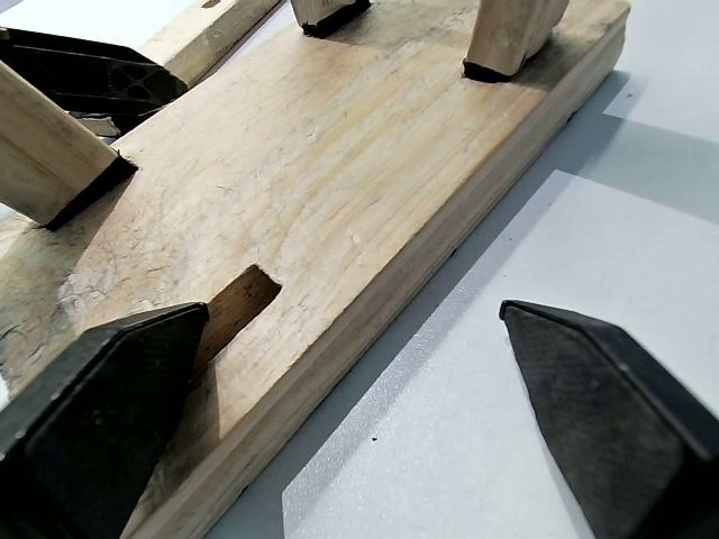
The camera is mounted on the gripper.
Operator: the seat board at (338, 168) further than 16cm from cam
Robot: No
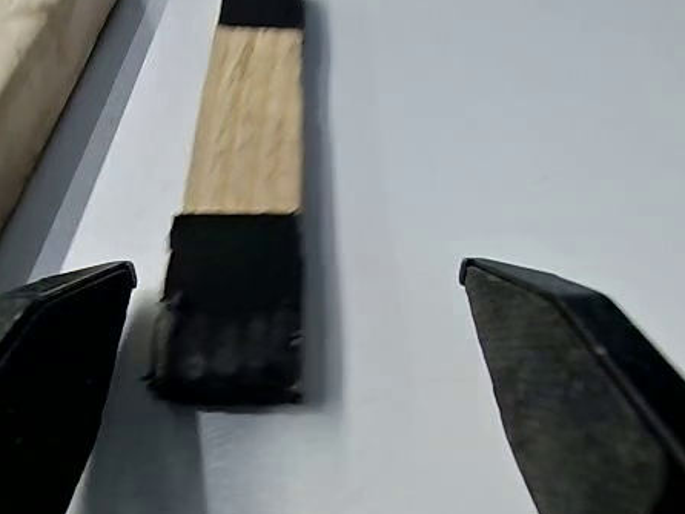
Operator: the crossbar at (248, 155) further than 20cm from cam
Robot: No
